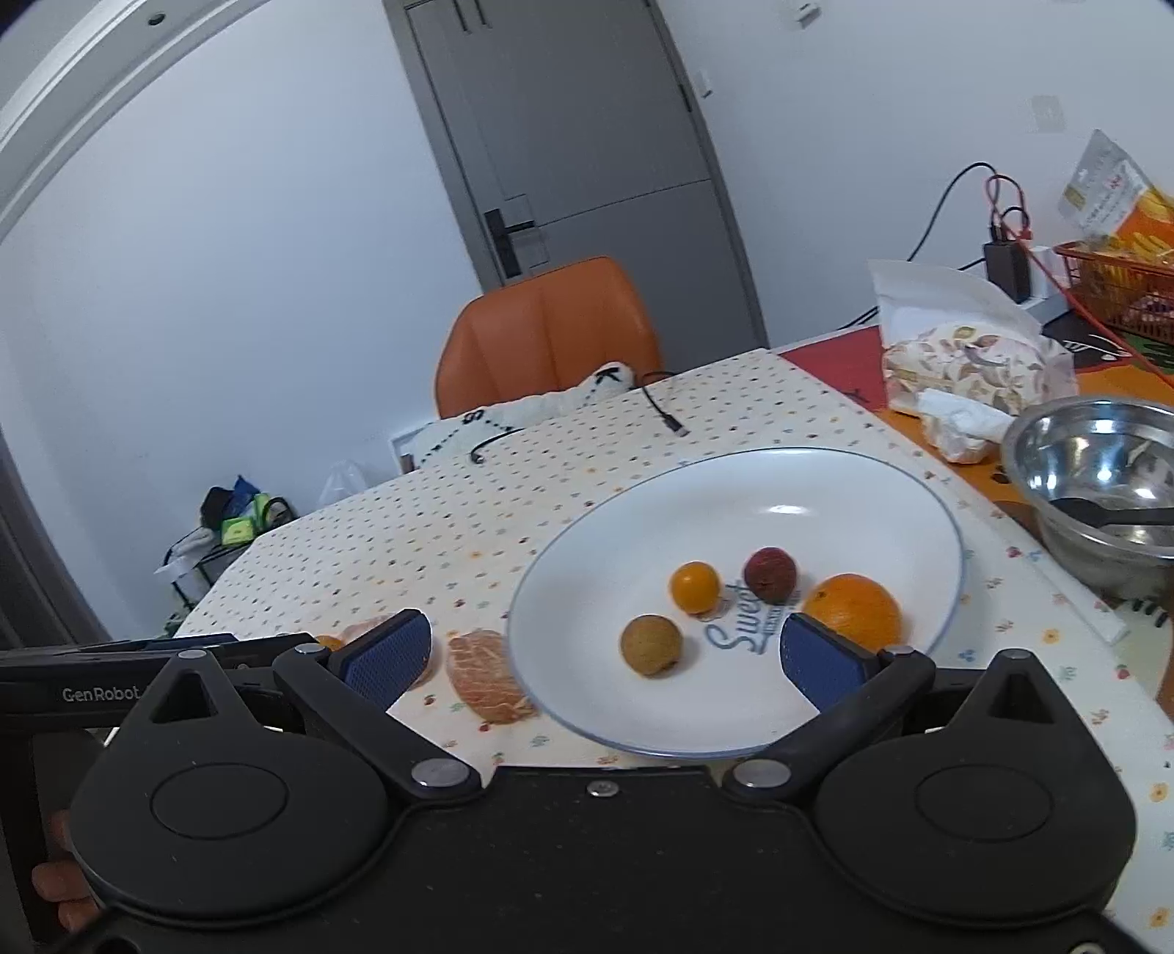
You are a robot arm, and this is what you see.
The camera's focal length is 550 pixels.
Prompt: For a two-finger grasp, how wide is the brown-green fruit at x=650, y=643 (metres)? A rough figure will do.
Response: 0.03 metres

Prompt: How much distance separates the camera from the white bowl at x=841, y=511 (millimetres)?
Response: 269 millimetres

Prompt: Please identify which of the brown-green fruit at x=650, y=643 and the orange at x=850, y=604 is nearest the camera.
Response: the orange

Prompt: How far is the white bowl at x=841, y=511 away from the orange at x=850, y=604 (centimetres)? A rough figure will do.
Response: 10 centimetres

